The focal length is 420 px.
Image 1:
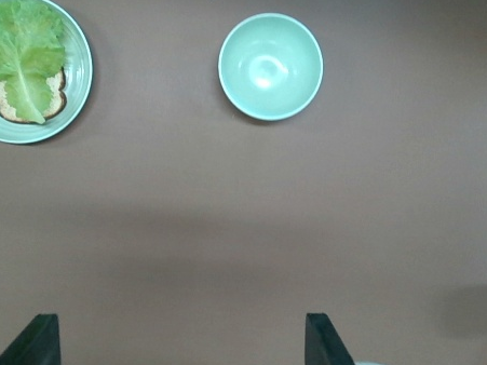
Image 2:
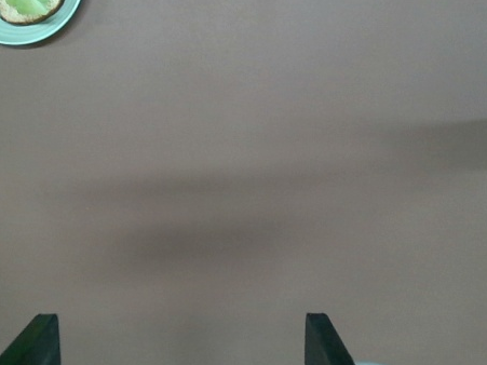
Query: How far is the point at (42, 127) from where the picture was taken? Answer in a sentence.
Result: In this image, the depth of the point at (42, 127) is roughly 57.5 centimetres.
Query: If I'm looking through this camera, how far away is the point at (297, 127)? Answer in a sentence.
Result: Seen from the camera, the point at (297, 127) lies at a depth of 61.5 centimetres.
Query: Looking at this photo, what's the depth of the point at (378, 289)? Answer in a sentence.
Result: From the viewpoint of this photo, the point at (378, 289) is 69.5 centimetres away.
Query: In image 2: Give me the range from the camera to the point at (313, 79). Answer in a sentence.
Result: The image puts the point at (313, 79) at a depth of 60.0 centimetres.
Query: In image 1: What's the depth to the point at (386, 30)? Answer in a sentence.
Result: In camera coordinates, the point at (386, 30) has a depth of 59.8 centimetres.
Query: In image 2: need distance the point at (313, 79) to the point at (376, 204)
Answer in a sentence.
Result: The actual distance between the point at (313, 79) and the point at (376, 204) is close to 21.5 centimetres.
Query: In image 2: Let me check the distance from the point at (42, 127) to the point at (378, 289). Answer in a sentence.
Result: Taking depth into account, the point at (42, 127) and the point at (378, 289) are 57.5 centimetres apart.
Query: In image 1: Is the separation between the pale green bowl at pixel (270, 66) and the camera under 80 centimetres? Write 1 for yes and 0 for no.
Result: 1
